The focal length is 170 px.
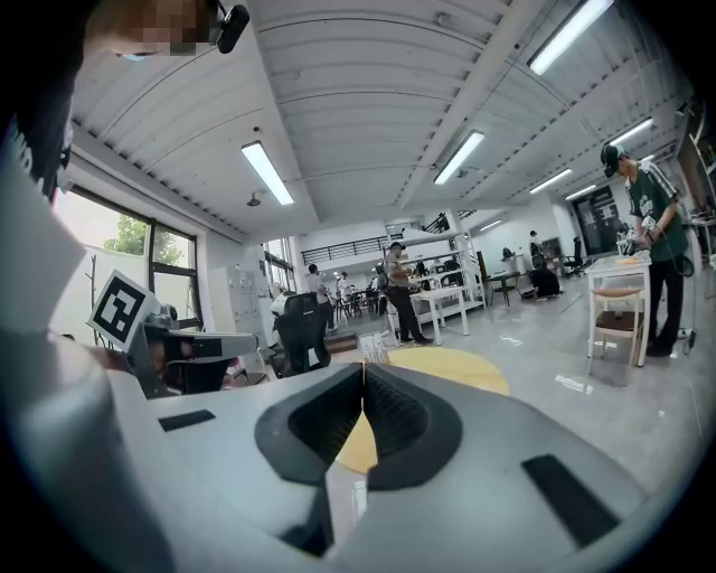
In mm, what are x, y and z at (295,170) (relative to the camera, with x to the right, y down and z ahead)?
(-878, -1452, 1899)

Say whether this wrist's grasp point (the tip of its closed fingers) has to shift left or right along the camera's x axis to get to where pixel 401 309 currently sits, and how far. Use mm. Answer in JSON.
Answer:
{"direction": "right", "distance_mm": 578}

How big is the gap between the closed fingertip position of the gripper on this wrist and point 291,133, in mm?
2367

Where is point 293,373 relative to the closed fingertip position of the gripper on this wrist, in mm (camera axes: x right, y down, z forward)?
(-620, 782, 1250)

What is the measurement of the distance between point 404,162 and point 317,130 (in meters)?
1.508

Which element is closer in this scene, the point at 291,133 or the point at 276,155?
the point at 291,133

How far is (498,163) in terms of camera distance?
7.927 feet

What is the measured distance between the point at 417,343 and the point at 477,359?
211.4 centimetres

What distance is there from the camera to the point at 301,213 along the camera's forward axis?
339.3cm

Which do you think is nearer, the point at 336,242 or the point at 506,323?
the point at 506,323

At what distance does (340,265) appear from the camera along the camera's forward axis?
15.198 ft

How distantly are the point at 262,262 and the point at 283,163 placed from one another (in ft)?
10.636

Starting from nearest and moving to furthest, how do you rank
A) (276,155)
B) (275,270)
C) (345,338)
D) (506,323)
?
1. (276,155)
2. (506,323)
3. (345,338)
4. (275,270)

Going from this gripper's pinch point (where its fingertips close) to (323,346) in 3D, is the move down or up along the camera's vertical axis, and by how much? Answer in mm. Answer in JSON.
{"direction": "down", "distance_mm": 593}

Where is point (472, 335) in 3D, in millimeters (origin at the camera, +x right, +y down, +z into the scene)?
(1677, 826, 2250)

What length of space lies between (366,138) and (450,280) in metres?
3.500

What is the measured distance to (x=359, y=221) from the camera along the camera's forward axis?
384.5 cm

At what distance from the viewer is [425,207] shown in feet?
12.727

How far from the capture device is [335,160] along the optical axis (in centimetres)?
211.9

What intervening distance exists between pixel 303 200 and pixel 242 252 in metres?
2.050

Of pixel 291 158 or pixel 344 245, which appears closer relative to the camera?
pixel 291 158

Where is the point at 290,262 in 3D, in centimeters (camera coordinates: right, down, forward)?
(-206.4, -53.6, 456.7)

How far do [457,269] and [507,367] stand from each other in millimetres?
2570

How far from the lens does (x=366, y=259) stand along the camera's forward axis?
4.698 metres

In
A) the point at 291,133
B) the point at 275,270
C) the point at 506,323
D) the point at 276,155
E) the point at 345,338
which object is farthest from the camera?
the point at 275,270

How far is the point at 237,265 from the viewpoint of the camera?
2712 mm

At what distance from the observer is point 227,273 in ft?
7.660
